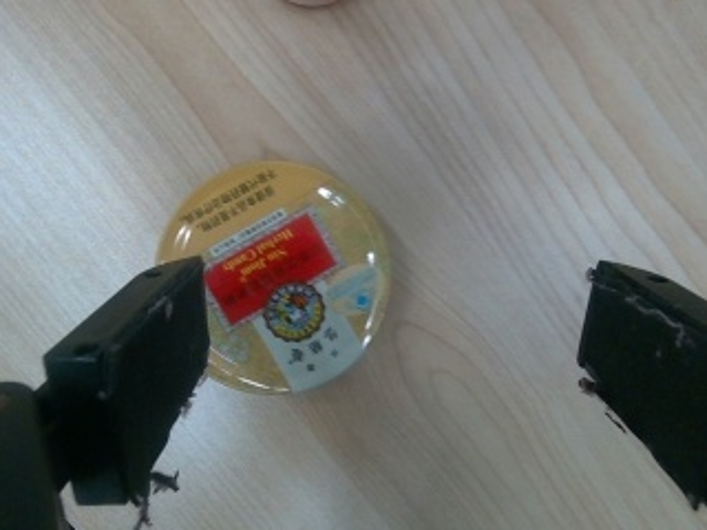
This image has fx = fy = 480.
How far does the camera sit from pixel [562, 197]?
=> ~179 millimetres
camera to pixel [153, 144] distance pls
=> ~159 millimetres
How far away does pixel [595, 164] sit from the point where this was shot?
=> ~181 millimetres
